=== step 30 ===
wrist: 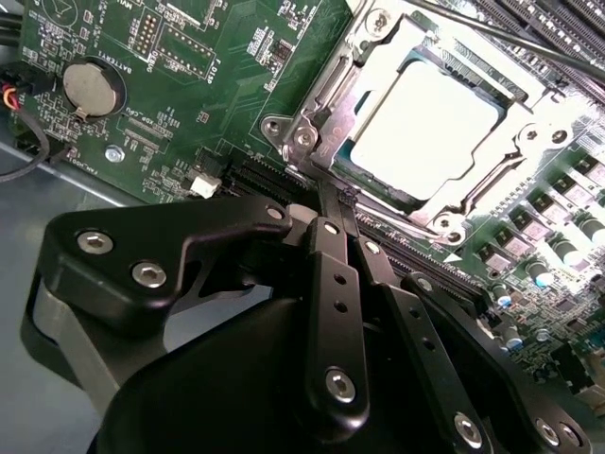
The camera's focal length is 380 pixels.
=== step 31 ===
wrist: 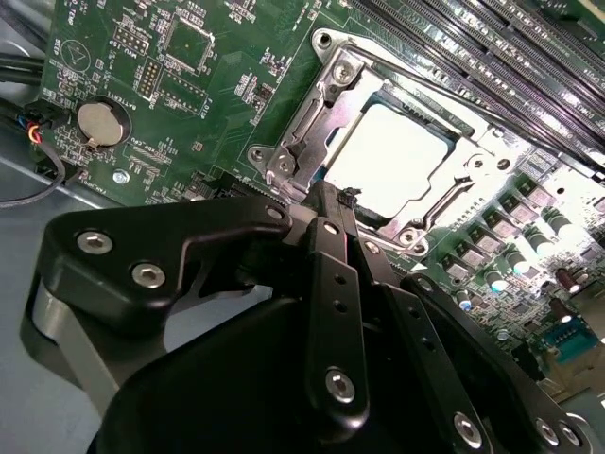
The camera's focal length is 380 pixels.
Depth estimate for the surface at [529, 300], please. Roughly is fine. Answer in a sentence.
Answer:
I'd say 21 centimeters.
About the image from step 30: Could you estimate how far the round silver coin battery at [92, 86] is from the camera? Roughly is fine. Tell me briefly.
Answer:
Estimated at 14 centimeters.
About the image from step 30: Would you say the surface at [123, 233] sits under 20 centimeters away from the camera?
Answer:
yes
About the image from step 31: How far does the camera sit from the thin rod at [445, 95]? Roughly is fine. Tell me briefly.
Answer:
Around 15 centimeters.
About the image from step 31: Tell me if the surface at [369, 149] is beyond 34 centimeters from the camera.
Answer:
no
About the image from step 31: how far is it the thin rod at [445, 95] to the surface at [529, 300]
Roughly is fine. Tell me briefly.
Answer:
Around 13 centimeters.
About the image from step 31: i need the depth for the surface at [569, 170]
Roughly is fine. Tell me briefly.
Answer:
Somewhere near 16 centimeters.
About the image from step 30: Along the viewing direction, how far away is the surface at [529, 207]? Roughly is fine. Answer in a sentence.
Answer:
The surface at [529, 207] sits about 16 centimeters away.
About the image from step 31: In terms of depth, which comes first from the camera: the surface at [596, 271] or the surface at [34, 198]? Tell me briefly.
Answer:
Looks like the surface at [34, 198].
